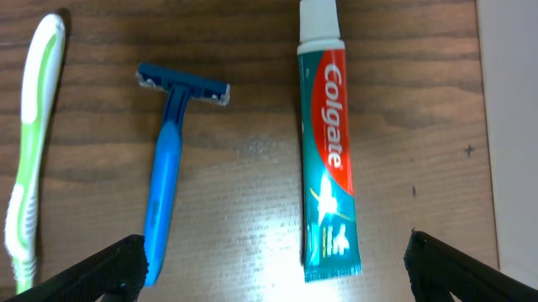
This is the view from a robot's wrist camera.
To swap the green-and-white toothbrush at (45, 53) and the blue razor at (186, 86), which way should someone at the camera slide the blue razor at (186, 86), right or left? left
To drag the blue razor at (186, 86) away from the green-and-white toothbrush at (45, 53), should I pull it leftward in the picture? no
